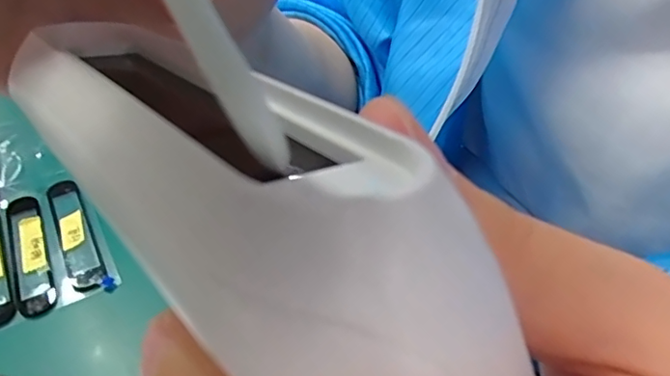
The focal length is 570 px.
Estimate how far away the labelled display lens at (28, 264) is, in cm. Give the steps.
Edges: (20, 197), (39, 315)
Physical size ~ 5.6 cm
Apparent size = sqrt((39 - 20)**2 + (315 - 197)**2) = 120 px
Depth = focal length * physical size / apparent size = 570 * 5.6 / 120 = 26.6 cm
